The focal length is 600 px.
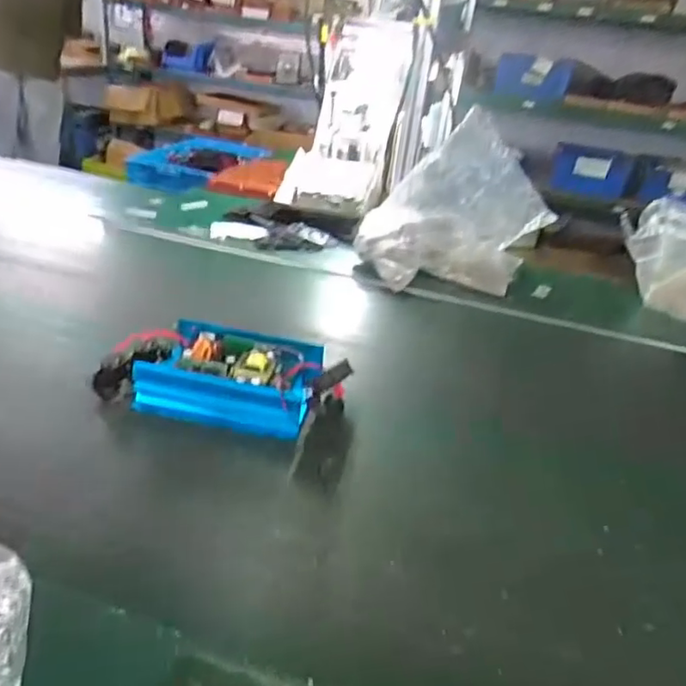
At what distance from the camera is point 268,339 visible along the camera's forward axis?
0.844 m

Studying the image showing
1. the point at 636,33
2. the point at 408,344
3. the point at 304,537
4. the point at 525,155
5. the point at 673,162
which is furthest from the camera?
the point at 525,155

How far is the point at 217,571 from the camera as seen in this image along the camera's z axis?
76.8 centimetres

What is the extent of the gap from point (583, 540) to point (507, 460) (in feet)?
0.679

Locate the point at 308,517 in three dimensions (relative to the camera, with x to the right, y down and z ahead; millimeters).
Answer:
(-43, 217, 741)

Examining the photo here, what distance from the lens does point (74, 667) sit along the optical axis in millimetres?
439

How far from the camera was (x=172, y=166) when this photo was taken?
7.072 ft

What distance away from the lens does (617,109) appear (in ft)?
7.301

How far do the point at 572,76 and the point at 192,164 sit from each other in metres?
1.423

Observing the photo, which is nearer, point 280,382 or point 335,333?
point 280,382

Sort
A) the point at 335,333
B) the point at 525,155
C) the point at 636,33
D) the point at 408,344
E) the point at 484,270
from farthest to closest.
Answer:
the point at 525,155
the point at 636,33
the point at 335,333
the point at 408,344
the point at 484,270

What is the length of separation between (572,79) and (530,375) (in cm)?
149.4

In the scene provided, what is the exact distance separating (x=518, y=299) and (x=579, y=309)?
181mm

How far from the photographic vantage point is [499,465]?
125.3 centimetres

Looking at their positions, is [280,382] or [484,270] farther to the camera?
[484,270]

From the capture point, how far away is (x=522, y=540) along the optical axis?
4.000 feet

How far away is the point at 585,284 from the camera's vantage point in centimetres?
125.0

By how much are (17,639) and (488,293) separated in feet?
3.133

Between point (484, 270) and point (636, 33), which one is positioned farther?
point (636, 33)

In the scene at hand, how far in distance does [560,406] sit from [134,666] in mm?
986

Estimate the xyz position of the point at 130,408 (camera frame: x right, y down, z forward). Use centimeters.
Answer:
(-27.0, 8.3, 75.5)

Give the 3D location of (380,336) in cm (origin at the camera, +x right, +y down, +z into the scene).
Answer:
(8.1, -1.4, 129.4)

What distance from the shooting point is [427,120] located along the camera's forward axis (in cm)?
167.2
